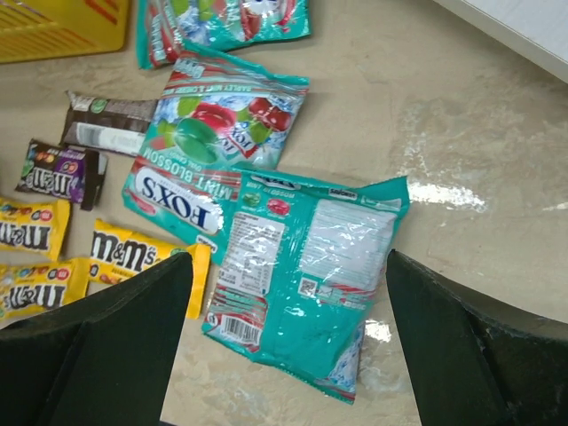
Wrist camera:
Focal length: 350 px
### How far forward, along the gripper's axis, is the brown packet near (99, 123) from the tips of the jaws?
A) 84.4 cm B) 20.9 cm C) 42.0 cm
B

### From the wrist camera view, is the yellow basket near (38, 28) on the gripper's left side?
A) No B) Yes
B

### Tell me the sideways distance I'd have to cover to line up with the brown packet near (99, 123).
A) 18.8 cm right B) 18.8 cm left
B

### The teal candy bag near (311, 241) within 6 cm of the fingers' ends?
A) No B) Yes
A

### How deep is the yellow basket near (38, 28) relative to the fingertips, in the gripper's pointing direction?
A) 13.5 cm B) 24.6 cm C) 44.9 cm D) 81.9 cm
B

